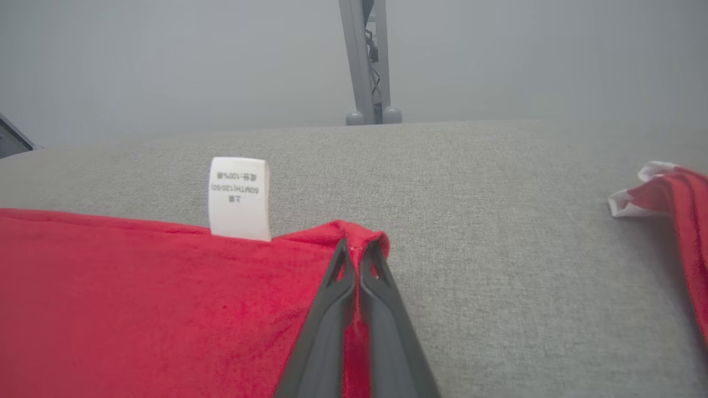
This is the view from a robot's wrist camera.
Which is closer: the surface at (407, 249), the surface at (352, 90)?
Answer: The surface at (407, 249)
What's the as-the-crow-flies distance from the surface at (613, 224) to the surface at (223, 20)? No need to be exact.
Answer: 60cm
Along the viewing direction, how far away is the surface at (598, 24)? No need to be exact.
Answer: 39cm
